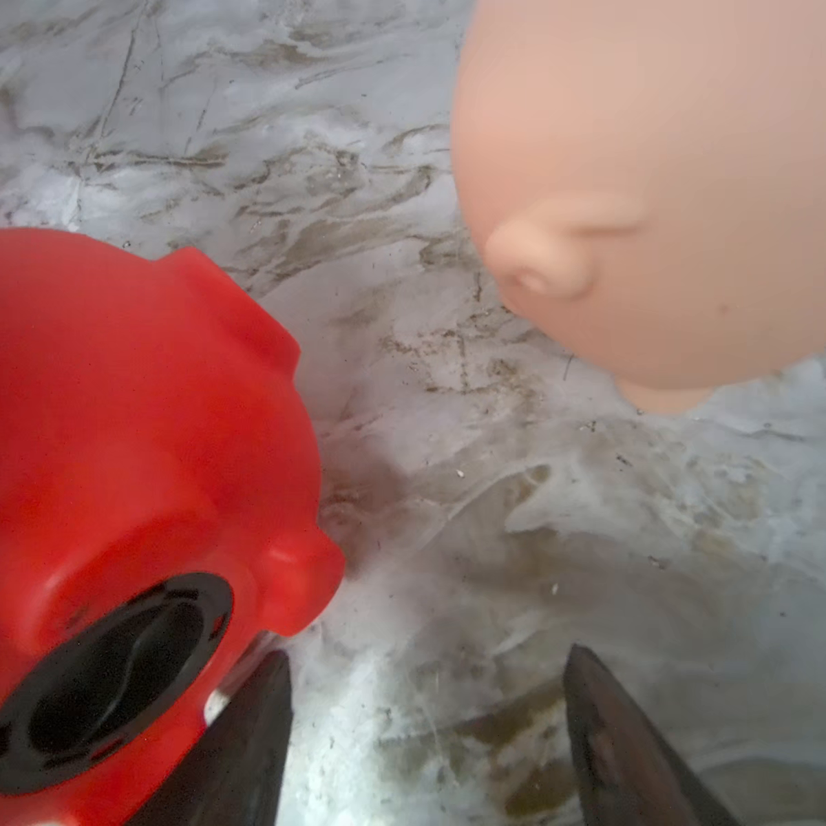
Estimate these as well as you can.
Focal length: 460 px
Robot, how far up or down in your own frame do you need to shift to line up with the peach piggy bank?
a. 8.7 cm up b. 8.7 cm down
a

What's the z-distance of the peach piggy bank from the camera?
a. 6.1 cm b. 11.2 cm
a

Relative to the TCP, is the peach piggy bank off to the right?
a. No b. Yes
b

